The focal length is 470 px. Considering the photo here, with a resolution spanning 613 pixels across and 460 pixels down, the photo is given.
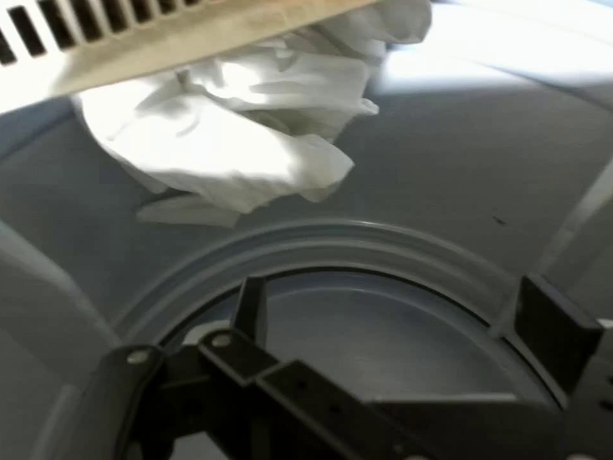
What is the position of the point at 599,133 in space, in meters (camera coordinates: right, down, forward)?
(0.251, -0.083, 0.401)

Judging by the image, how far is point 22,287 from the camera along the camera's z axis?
0.355m

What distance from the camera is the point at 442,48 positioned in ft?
1.308

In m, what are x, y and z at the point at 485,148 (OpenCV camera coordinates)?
(0.175, -0.080, 0.459)

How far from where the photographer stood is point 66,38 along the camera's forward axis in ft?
0.490

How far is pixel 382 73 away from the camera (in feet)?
1.416

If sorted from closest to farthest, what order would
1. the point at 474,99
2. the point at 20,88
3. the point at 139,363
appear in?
the point at 139,363 → the point at 20,88 → the point at 474,99

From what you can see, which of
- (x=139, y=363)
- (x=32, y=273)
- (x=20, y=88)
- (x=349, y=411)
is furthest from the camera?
(x=32, y=273)

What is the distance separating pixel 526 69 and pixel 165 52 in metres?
0.328

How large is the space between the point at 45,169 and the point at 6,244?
10.7 centimetres

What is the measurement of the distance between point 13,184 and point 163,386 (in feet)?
1.187

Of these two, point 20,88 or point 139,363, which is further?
point 20,88

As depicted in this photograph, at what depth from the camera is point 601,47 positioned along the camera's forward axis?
35.0 centimetres

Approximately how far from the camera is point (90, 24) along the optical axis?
0.490 feet

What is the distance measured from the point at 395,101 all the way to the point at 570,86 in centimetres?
14.7

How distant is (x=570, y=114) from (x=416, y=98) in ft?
0.432

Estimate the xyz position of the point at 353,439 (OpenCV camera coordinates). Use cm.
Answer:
(0.8, 3.5, 7.7)

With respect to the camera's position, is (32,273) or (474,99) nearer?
(32,273)

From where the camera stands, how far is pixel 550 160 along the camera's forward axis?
43.8 centimetres

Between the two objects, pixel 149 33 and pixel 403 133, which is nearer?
pixel 149 33

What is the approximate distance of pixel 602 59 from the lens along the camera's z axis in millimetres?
356

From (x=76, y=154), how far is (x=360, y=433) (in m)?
0.433

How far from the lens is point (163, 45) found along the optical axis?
0.164 m
